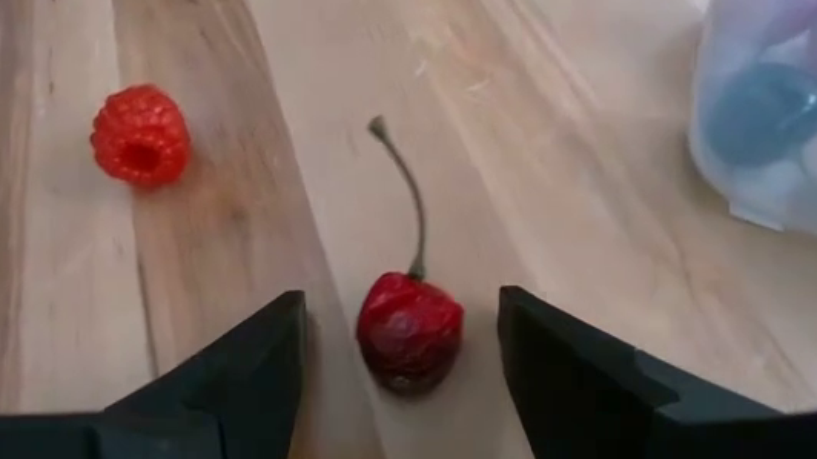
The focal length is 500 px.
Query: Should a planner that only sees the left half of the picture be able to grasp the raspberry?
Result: Yes.
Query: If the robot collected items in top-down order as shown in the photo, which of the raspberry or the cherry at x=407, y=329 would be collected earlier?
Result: The raspberry.
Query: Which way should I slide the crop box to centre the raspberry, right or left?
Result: Left.
